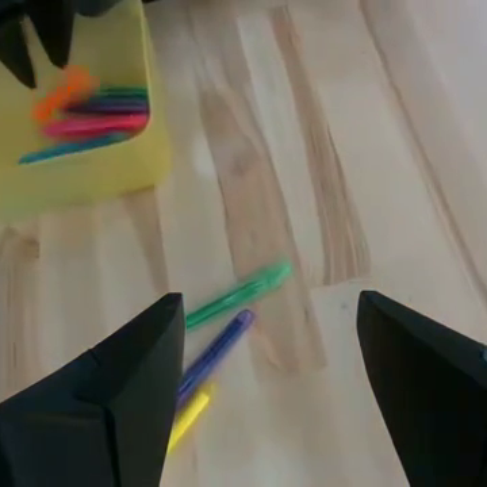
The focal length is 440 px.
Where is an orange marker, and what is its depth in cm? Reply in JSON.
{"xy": [76, 87], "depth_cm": 35.9}
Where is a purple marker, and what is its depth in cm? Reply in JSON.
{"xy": [218, 349], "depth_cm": 27.0}
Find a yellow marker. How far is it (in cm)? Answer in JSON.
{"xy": [184, 420], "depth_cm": 25.7}
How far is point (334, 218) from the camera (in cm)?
29.2
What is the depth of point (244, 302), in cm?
28.1
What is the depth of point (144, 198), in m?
0.318
